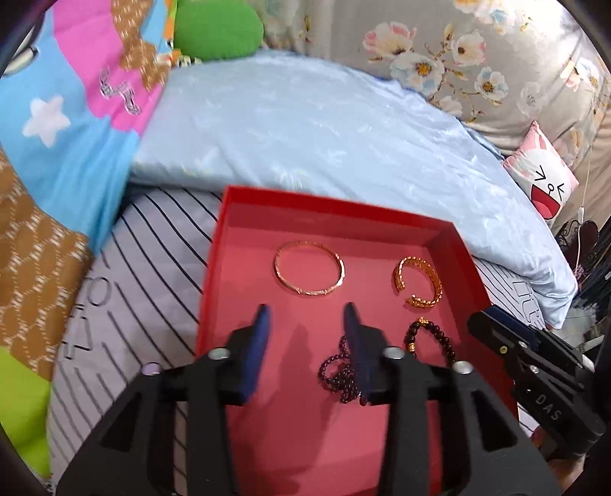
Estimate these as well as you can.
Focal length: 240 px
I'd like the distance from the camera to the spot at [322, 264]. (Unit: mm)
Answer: Maybe 210 millimetres.
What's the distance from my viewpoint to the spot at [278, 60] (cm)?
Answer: About 58.0 centimetres from the camera.
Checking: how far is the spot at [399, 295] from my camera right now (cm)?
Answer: Roughly 21.1 centimetres from the viewpoint.
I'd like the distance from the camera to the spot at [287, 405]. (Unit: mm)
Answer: Around 133 millimetres.
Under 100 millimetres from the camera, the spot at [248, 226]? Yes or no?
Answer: no
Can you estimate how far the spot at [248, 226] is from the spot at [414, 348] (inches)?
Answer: They're about 7.3 inches apart.
